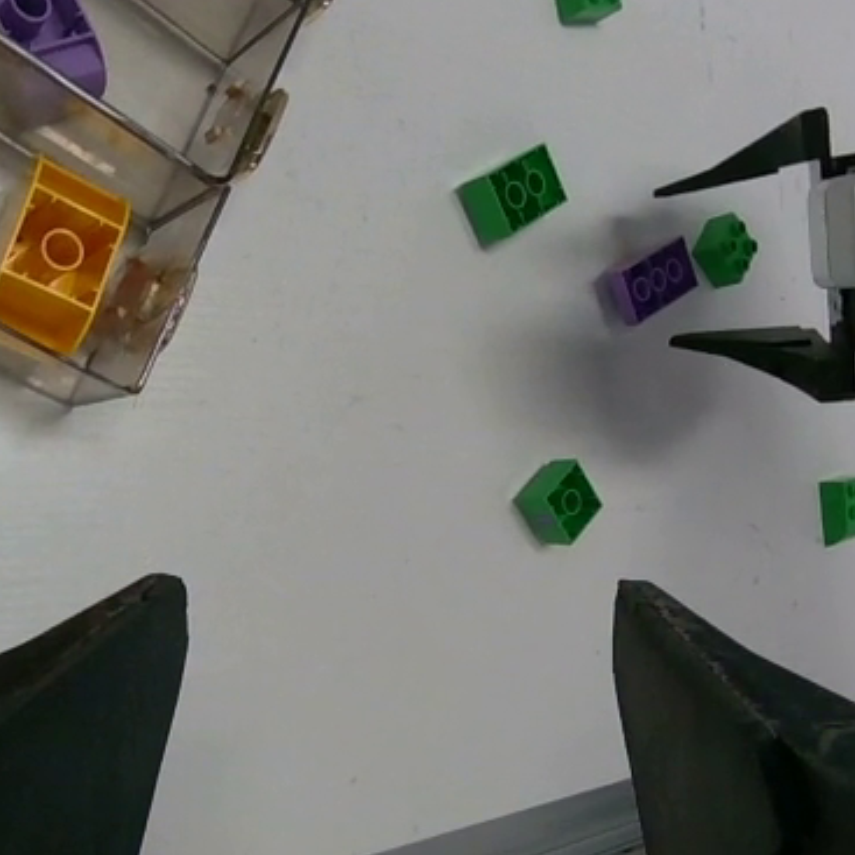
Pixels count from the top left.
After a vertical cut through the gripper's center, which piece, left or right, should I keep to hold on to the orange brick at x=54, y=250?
left

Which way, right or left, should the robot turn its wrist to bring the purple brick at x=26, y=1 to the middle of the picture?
left

